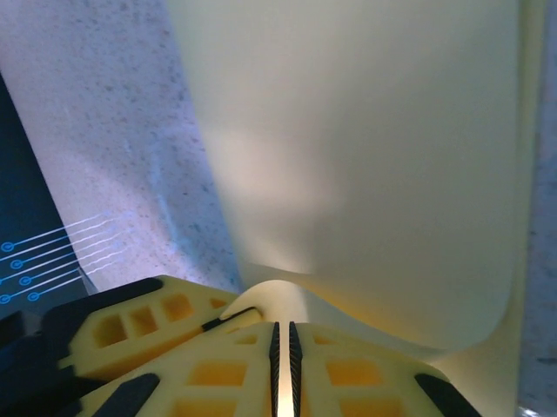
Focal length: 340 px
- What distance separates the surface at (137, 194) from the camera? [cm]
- About 20.4 cm from the camera.
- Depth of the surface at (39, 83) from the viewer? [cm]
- Estimated at 30.9 cm.
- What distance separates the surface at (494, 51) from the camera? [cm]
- It's roughly 5.0 cm from the lens.
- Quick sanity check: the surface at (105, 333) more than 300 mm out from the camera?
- Nope.
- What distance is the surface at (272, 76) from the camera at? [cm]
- 8.5 cm.
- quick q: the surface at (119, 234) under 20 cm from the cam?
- Nope.
